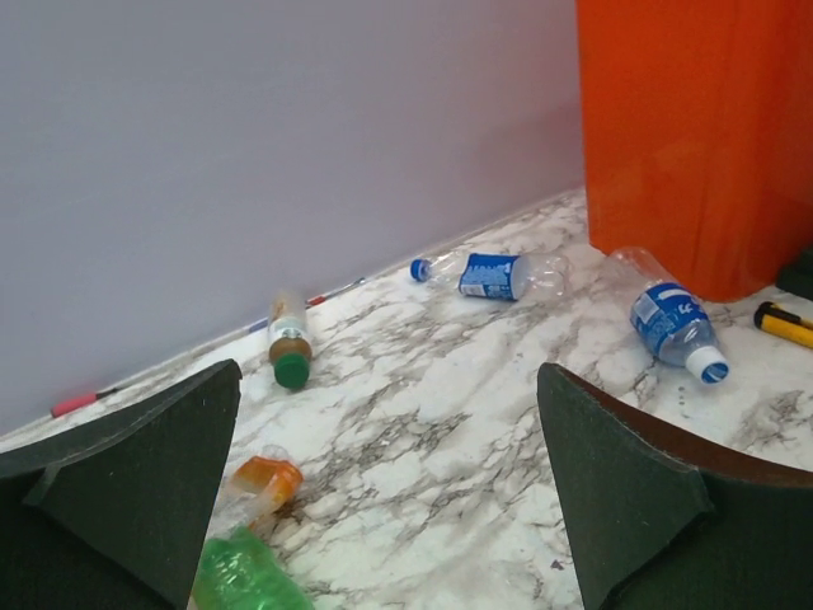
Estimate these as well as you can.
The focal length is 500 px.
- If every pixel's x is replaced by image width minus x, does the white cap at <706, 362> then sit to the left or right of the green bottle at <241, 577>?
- left
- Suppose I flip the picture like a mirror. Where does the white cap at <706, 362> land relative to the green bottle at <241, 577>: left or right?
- left
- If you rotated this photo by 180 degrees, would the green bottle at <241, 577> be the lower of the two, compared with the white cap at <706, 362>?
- no
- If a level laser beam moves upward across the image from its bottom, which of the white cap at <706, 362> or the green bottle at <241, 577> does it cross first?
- the green bottle
